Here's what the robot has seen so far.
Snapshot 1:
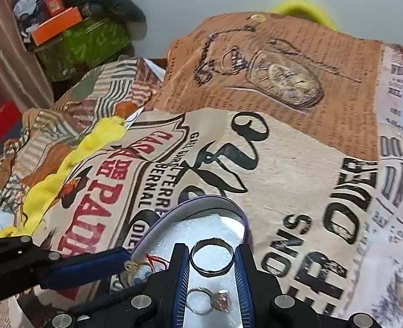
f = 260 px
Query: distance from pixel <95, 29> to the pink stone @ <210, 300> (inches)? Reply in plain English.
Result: Best guess: 60.2 inches.
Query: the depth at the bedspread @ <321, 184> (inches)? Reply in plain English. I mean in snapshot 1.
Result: I'd estimate 9.0 inches.
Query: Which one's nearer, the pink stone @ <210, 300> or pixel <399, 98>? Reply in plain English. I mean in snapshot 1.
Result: The pink stone @ <210, 300> is nearer the lens.
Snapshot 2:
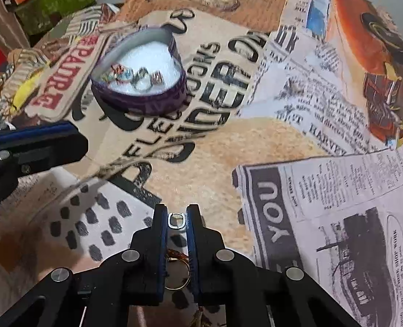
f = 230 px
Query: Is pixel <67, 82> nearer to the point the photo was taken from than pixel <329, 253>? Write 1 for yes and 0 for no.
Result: 0
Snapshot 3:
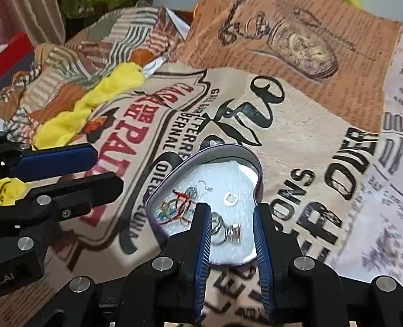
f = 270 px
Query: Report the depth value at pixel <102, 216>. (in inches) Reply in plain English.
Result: Approximately 9.4 inches.
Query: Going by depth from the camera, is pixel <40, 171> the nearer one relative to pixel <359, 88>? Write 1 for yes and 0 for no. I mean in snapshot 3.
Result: 1
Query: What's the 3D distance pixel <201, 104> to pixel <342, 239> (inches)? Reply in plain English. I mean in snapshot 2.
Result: My estimate is 7.2 inches.
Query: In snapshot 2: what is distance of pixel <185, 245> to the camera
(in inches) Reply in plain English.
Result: Roughly 5.0 inches.
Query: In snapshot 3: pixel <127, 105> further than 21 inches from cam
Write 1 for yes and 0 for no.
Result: 0
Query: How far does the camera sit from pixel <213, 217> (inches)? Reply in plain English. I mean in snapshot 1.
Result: Its depth is about 7.5 inches.
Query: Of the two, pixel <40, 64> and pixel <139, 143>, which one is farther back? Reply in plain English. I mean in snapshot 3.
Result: The farther one is pixel <40, 64>.
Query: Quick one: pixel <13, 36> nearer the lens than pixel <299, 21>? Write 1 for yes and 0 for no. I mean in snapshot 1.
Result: 0
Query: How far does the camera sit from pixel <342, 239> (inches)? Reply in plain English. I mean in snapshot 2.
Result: About 5.7 inches from the camera.
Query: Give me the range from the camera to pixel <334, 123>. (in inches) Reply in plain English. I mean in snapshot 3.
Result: 11.6 inches, roughly.
